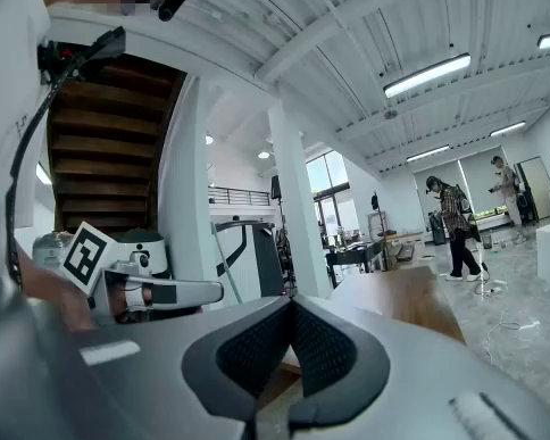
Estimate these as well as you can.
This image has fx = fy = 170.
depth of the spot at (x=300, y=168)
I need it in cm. about 164.4cm
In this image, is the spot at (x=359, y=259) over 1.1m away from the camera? yep
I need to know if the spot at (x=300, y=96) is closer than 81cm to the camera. nope
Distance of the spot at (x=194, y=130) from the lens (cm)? about 118.1cm
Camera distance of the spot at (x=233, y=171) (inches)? about 291.1in
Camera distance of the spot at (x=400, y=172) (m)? about 4.454m
